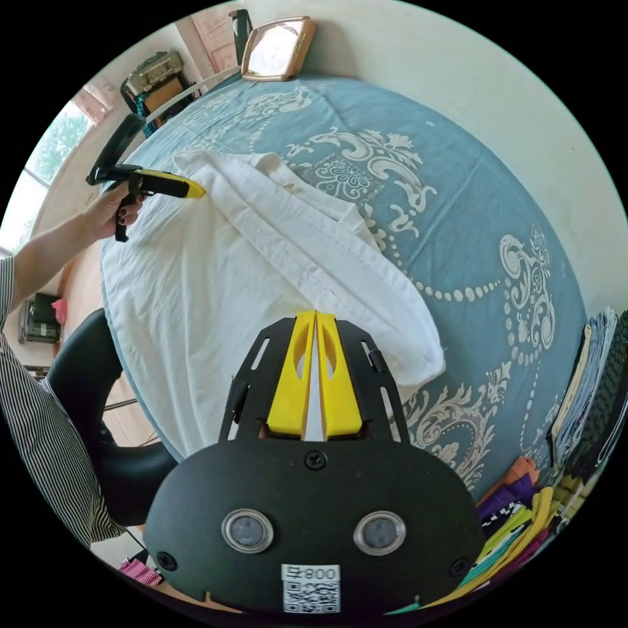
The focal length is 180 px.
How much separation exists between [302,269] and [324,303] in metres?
0.06

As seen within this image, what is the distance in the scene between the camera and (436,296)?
232mm

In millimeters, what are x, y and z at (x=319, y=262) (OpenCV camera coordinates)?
(5, -74, 238)

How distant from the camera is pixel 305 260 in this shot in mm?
240

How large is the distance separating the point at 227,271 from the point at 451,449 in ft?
1.48

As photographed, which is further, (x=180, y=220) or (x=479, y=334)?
(x=180, y=220)

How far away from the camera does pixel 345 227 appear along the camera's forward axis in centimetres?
23.6

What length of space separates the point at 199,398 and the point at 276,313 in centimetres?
17.8

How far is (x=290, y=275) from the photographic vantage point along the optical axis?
238 millimetres

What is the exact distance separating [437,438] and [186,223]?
566 mm

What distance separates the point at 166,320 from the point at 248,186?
0.898ft

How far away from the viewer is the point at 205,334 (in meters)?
0.24

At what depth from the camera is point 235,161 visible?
273mm

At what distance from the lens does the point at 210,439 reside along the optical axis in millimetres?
214

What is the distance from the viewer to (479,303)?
224 mm

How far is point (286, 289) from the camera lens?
23.6cm

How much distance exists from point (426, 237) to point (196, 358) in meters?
0.40

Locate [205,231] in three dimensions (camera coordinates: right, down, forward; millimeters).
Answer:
(-191, -149, 260)

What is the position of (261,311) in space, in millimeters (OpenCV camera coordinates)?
(-73, -9, 235)
